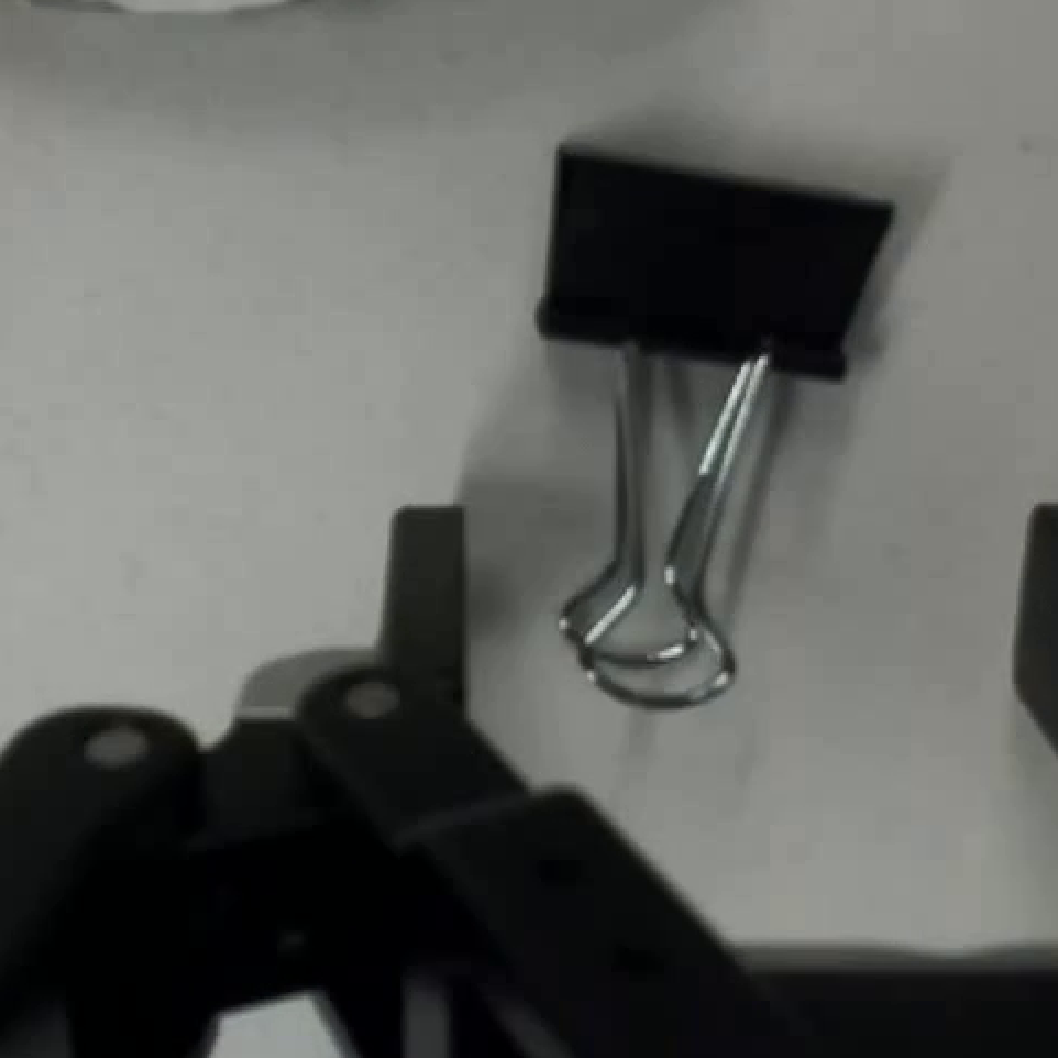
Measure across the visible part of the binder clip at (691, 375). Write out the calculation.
Real size ≈ 5.9 cm
Endpoints: (633, 704), (726, 180)
Size in the image = sqrt((726 - 633)^2 + (704 - 180)^2) = 532 px
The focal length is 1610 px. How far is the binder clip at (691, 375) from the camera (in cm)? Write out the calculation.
Distance from the camera = focal length * real size / size in the image = 1610 * 5.9 / 532 = 17.9 cm
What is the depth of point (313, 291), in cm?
16.8
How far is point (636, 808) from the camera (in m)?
0.181
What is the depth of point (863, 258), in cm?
16.6
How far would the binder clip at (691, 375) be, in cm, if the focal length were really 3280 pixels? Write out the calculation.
Distance from the camera = focal length * real size / size in the image = 3280 * 5.9 / 532 = 36.4 cm
